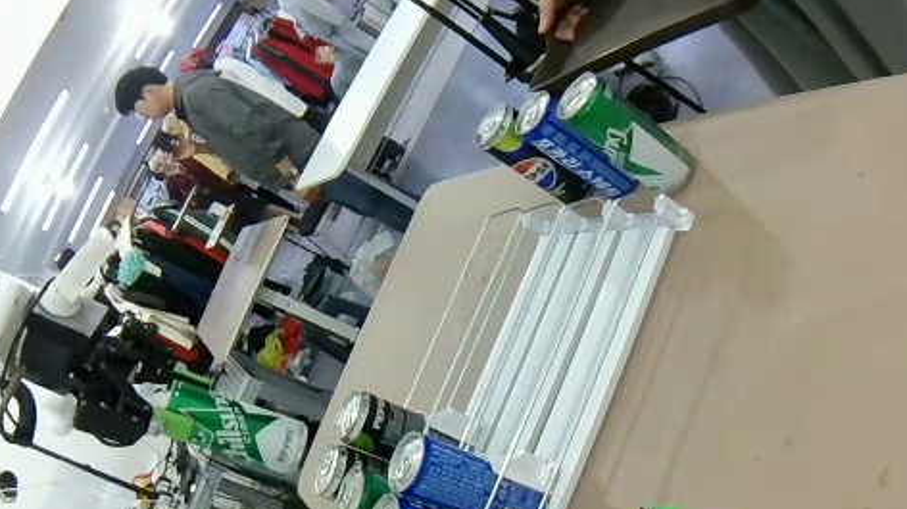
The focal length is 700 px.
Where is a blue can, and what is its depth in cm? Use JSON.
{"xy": [539, 125], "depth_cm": 63.8}
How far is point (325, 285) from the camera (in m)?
3.59
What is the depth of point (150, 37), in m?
3.90
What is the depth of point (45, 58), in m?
3.47
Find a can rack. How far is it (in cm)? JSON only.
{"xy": [552, 333], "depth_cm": 70.0}
